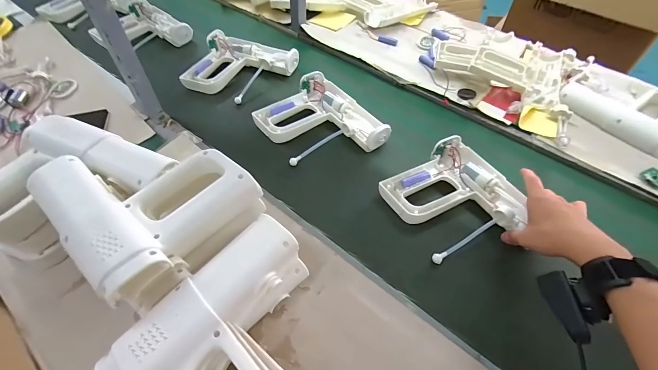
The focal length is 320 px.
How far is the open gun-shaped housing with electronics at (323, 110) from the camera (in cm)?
60.9
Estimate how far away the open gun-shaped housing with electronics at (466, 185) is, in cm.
50.5
